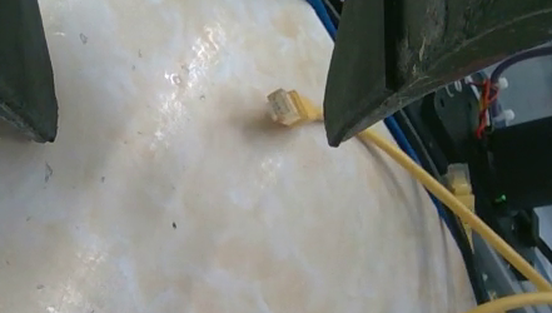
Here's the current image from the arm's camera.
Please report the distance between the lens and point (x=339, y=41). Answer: About 0.142 meters.
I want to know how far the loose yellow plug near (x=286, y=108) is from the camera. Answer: About 0.234 meters.
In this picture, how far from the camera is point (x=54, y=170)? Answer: About 0.143 meters.
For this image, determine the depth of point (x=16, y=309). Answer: About 0.124 meters.
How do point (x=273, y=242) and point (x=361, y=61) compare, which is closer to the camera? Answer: Point (x=361, y=61).
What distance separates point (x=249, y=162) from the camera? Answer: About 0.218 meters.
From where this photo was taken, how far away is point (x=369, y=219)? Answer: About 0.290 meters.
